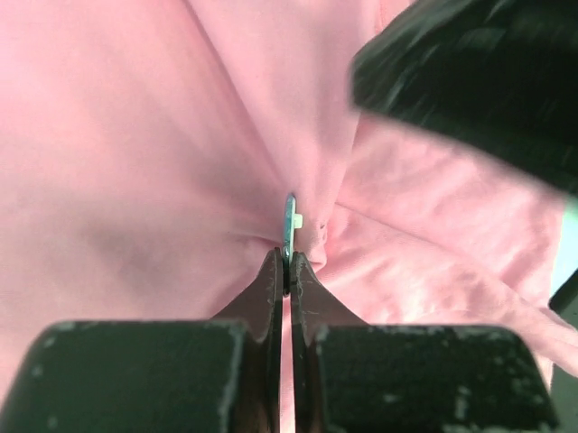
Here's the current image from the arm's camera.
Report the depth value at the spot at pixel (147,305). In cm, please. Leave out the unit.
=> 15.4
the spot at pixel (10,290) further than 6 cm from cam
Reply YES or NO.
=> YES
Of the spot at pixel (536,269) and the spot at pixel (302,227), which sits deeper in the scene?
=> spot at pixel (536,269)
